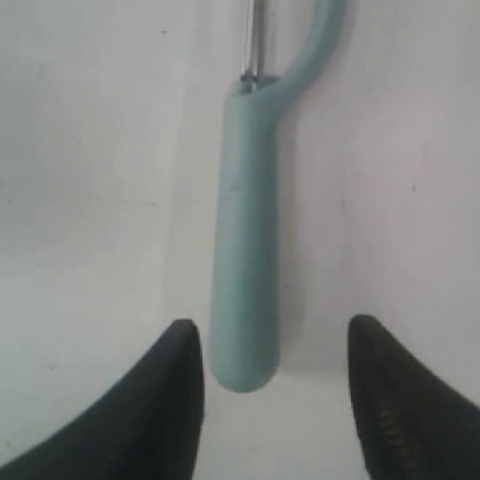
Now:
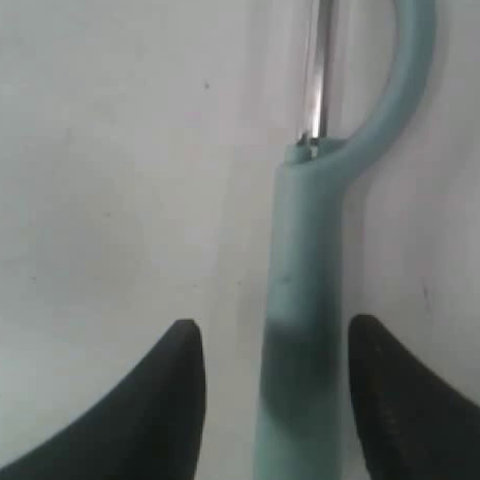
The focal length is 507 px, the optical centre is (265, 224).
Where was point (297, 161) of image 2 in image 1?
[241, 92]
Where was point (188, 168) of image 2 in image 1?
[148, 101]
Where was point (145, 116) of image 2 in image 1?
[109, 54]
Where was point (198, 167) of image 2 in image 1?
[157, 100]
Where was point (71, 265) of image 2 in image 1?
[45, 186]
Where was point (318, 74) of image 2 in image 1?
[255, 24]
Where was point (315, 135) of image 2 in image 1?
[254, 73]
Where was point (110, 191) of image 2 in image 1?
[80, 120]
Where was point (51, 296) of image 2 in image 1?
[27, 214]
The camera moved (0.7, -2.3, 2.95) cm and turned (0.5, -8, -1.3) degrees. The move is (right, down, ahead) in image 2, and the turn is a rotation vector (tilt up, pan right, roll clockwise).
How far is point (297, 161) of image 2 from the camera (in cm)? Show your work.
In image 1: (241, 92)
Lens distortion: small
Without the rotation = (241, 92) rotated by (-0.5, 8, 1.3) degrees = (315, 97)
Disparity in y = 97 - 161 = -64 px
Pixels from centre = 97 - 224 = -127 px
Depth = (focal length · move down - pixels from centre · move ahead) / disparity = (507 · (-2.3) - (-127) · 2.95) / (-64) = (-1166.1 - (-374.65)) / (-64) = -791.45 / (-64) = 12.4 cm
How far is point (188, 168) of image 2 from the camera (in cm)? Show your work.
In image 1: (148, 101)
Lens distortion: small
Without the rotation = (148, 101) rotated by (-0.5, 8, 1.3) degrees = (224, 107)
Disparity in y = 107 - 168 = -61 px
Pixels from centre = 107 - 224 = -117 px
Depth = (focal length · move down - pixels from centre · move ahead) / disparity = (507 · (-2.3) - (-117) · 2.95) / (-61) = (-1166.1 - (-345.15)) / (-61) = -820.95 / (-61) = 13.5 cm
